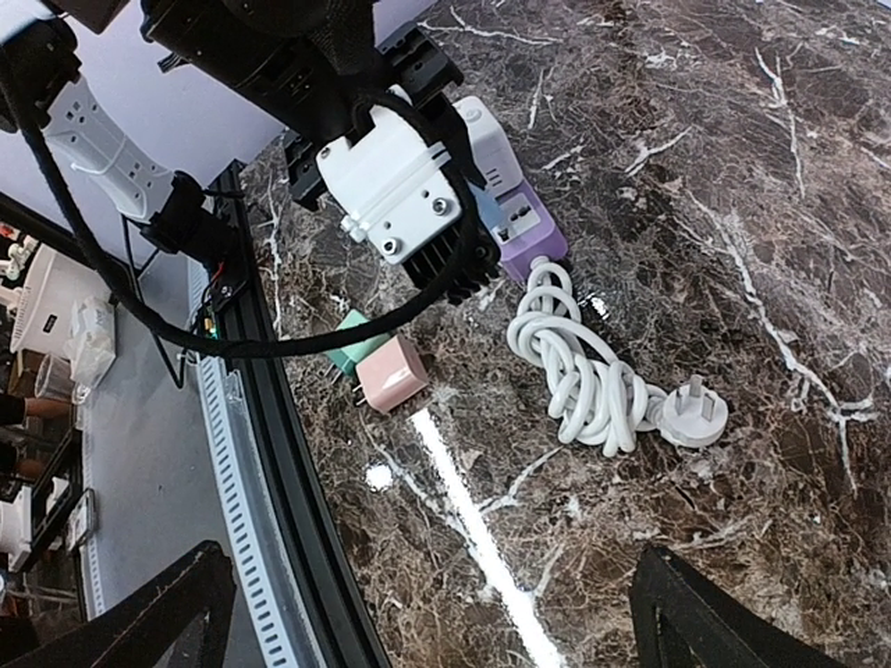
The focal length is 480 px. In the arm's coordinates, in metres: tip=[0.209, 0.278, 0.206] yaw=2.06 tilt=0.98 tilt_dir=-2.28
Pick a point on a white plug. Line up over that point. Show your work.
White plug: at (694, 411)
Spot straight below the gripper: (599, 549)
Offset right in the image ≈ 0.063 m
Offset up in the image ≈ 0.064 m
Image right, in the arm's axes = (cos(yaw), sin(yaw)) = (cos(2.06), sin(2.06)) = (-0.470, 0.883)
Image up, in the arm's axes = (-sin(yaw), cos(yaw)) = (-0.883, -0.470)
Move = offset right × image right + offset up × image up = 0.063 × (-0.470, 0.883) + 0.064 × (-0.883, -0.470) = (-0.086, 0.026) m
Target = tip + move = (0.209, 0.278) + (-0.086, 0.026) = (0.123, 0.304) m
Distance to move = √((-0.086)² + 0.026²) = 0.090 m
Lined up before moving (within 0.02 m)? 0.090 ≥ 0.02, so no
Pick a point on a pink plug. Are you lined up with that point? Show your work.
Pink plug: at (391, 375)
Spot straight below the gripper: (599, 549)
Offset right in the image ≈ -0.131 m
Offset up in the image ≈ 0.127 m
Image right, in the arm's axes = (cos(yaw), sin(yaw)) = (cos(2.06), sin(2.06)) = (-0.470, 0.883)
Image up, in the arm's axes = (-sin(yaw), cos(yaw)) = (-0.883, -0.470)
Move = offset right × image right + offset up × image up = -0.131 × (-0.470, 0.883) + 0.127 × (-0.883, -0.470) = (-0.051, -0.175) m
Target = tip + move = (0.209, 0.278) + (-0.051, -0.175) = (0.158, 0.103) m
Distance to move = √((-0.051)² + (-0.175)²) = 0.182 m
Lined up (within 0.02 m)? 0.182 ≥ 0.02, so no
